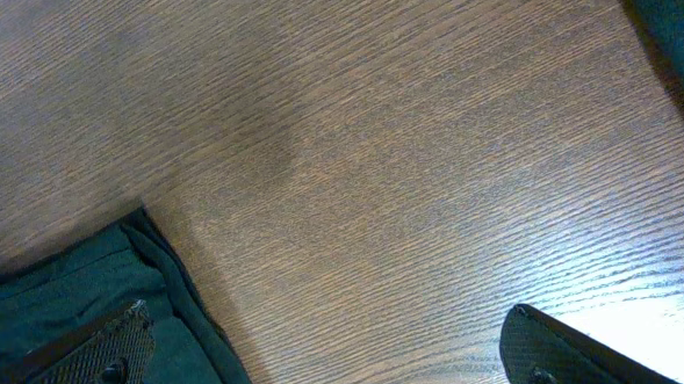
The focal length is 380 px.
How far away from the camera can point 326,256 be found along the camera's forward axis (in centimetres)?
21.7

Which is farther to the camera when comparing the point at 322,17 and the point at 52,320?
the point at 52,320

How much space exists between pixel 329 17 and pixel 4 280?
274mm

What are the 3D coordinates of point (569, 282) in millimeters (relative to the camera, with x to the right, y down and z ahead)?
(119, 47, 202)

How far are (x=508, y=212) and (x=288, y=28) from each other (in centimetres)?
16.0

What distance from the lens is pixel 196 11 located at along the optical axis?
22.0 cm

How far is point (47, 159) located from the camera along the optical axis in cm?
23.7

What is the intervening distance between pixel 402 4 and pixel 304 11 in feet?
0.180

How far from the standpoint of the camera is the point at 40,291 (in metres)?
0.240

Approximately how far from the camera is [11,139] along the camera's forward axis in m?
0.239

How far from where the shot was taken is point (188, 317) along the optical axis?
229mm

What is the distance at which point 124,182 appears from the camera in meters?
0.231

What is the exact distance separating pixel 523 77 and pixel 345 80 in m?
0.094

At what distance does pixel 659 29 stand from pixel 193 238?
0.272 meters

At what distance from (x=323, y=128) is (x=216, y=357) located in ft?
0.502

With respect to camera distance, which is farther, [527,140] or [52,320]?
[52,320]

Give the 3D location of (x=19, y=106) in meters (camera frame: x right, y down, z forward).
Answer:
(-0.214, -0.057, 0.238)

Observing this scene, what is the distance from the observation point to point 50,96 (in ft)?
0.769

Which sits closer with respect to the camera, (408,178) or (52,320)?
(408,178)

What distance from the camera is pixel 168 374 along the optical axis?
0.761 ft

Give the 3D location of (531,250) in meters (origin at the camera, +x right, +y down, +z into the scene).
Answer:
(0.100, 0.031, 0.204)
